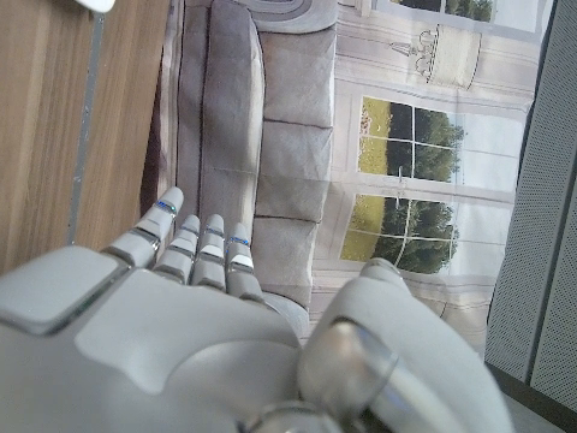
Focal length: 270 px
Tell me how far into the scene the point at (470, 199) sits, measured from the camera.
Somewhere near 67.0 cm.
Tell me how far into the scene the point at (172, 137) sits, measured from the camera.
Somewhere near 51.4 cm.
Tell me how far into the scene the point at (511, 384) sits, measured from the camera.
Somewhere near 130.5 cm.
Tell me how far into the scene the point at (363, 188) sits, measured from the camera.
Somewhere near 59.0 cm.
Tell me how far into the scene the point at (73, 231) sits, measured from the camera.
Somewhere near 26.4 cm.
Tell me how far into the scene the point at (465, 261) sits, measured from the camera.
Somewhere near 68.9 cm.
